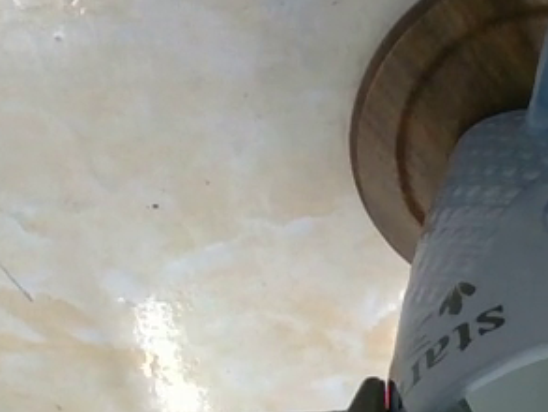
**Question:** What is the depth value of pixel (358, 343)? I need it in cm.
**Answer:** 23.3 cm.

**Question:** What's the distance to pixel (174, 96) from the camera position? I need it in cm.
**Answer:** 20.0 cm.

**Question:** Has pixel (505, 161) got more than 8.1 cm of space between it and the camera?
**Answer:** Yes.

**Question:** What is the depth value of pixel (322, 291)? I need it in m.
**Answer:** 0.225 m.

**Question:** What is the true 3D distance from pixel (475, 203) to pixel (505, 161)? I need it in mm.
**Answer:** 13 mm.

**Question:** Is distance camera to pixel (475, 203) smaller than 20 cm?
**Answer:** Yes.

